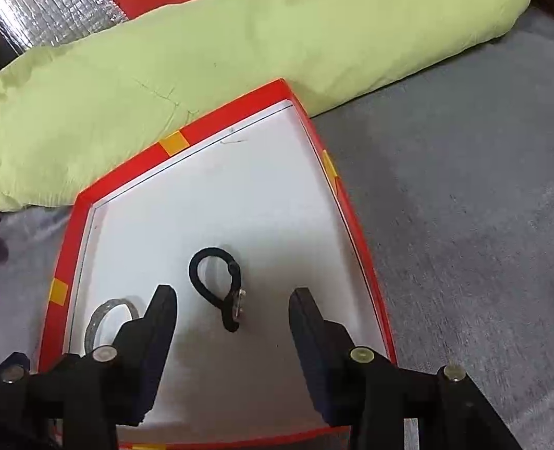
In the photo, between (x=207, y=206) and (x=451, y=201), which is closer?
(x=451, y=201)

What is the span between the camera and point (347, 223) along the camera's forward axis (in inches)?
7.40

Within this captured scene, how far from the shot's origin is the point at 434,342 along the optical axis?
142mm

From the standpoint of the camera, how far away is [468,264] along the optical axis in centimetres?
15.8

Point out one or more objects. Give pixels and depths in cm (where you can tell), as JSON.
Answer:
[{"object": "bangle", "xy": [110, 320]}, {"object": "tray", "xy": [360, 239], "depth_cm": 15.9}]

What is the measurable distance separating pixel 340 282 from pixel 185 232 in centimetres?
13.2

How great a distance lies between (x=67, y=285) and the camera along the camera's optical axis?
0.261 meters

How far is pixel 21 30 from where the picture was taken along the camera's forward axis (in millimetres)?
575

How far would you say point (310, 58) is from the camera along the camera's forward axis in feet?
0.836

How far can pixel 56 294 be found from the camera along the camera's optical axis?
246 mm

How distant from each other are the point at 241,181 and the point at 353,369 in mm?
194

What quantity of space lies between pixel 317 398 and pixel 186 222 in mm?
197

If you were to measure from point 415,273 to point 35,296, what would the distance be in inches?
15.64

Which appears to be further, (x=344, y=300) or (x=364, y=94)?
(x=364, y=94)

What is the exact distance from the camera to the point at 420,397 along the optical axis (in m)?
0.072

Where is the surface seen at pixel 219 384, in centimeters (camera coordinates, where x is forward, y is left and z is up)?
(16.6, 3.0, -9.2)

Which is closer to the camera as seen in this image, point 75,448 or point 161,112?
point 75,448

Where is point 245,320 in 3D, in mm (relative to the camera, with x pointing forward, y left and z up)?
(183, 18, -57)
